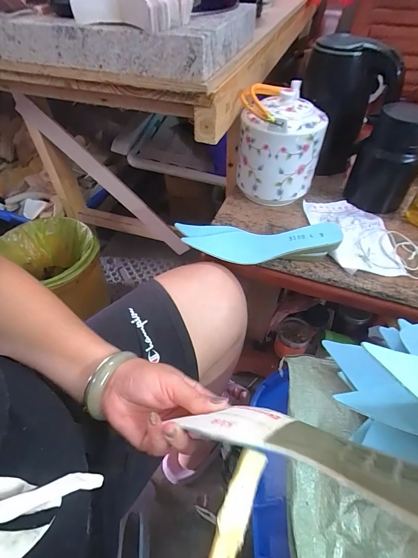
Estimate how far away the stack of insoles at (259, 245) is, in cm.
52.4
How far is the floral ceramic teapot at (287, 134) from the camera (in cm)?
59.3
